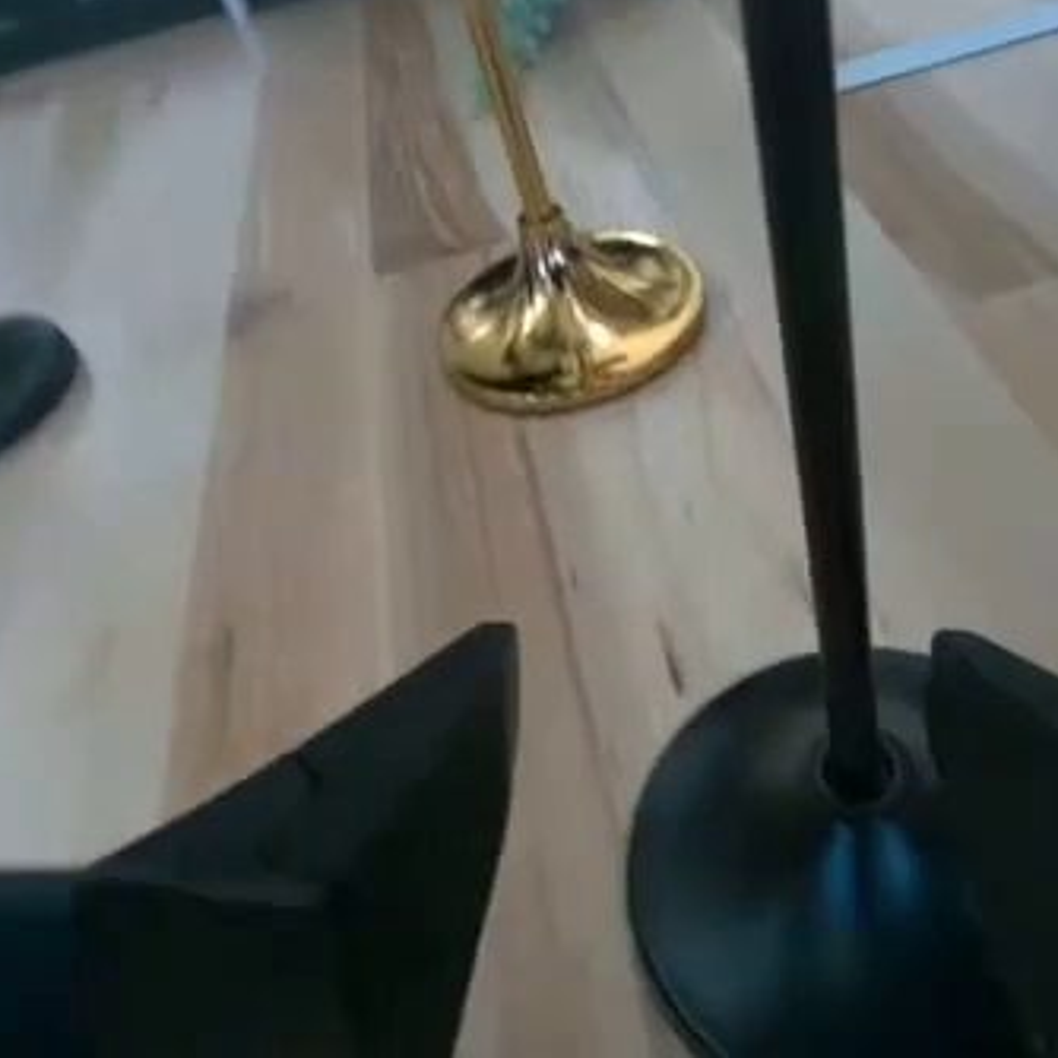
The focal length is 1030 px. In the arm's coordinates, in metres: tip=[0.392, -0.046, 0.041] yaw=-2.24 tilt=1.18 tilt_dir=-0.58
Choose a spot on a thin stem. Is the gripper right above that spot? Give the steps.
Thin stem: at (803, 331)
Where the gripper would land: (777, 841)
Gap right in the image ≈ 0.012 m
Gap up in the image ≈ -0.002 m
Image right, in the arm's axes = (cos(yaw), sin(yaw)) = (cos(-2.24), sin(-2.24)) = (-0.620, -0.784)
Image up, in the arm's axes = (-sin(yaw), cos(yaw)) = (0.784, -0.620)
Move = gap right · image right + gap up · image up = 0.012 · (-0.620, -0.784) + (-0.002) · (0.784, -0.620) = (-0.009, -0.008) m
Goal = tip + move = (0.392, -0.046) + (-0.009, -0.008) = (0.383, -0.054) m
Distance to move = √((-0.009)² + (-0.008)²) = 0.012 m
Lined up (within 0.02 m)? 0.012 < 0.02, so yes
